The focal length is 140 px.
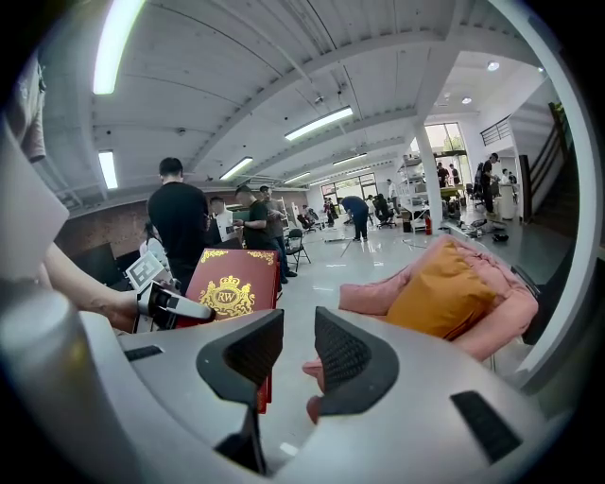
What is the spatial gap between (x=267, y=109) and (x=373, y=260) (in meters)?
3.185

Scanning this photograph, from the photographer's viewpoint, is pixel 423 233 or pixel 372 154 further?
pixel 372 154

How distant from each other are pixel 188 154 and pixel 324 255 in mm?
3793

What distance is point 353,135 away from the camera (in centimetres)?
326.5

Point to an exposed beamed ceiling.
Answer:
[237, 86]

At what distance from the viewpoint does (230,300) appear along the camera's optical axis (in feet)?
0.733

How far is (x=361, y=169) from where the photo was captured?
4.452 metres

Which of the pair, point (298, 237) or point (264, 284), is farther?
point (298, 237)

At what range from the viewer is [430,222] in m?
2.747

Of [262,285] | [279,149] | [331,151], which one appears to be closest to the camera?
[262,285]

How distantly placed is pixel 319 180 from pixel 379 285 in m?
4.756

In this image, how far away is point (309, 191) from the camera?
16.461ft

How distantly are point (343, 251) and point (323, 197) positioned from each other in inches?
94.94

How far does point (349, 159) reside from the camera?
167.31 inches

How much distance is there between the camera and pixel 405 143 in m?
3.450

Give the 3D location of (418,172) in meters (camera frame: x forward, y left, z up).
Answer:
(2.909, -2.989, 1.759)

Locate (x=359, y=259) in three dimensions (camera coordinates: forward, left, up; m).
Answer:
(2.686, -1.116, -0.377)

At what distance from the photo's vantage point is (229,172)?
3126mm
